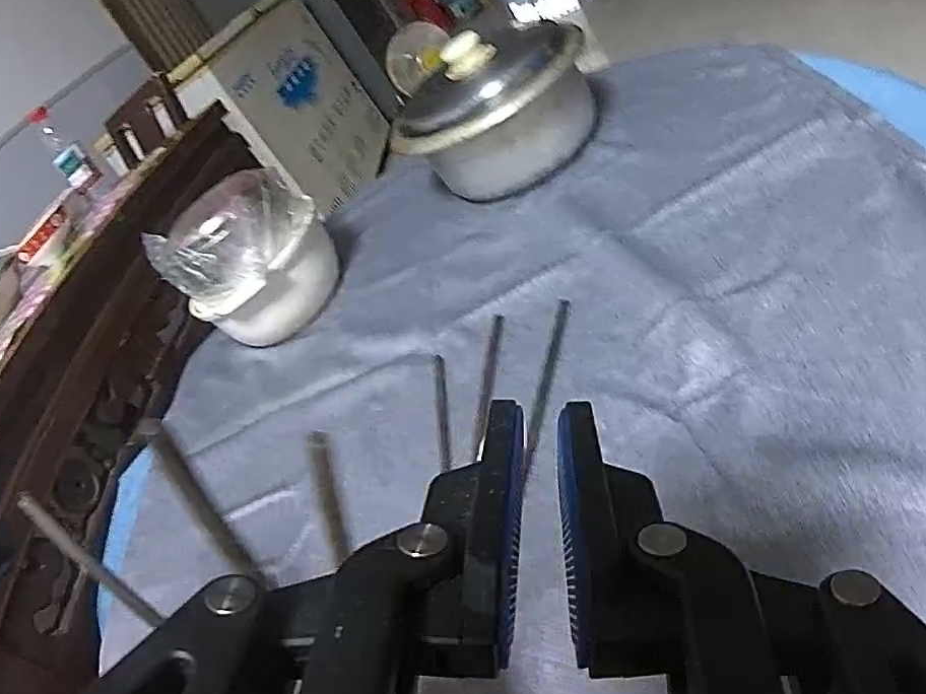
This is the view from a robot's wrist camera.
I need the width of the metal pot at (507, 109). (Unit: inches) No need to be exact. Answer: 6
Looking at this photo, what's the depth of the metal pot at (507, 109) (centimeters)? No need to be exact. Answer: 54
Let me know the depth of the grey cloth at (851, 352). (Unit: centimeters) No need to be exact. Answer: 31
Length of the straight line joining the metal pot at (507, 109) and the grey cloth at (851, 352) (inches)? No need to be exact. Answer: 14
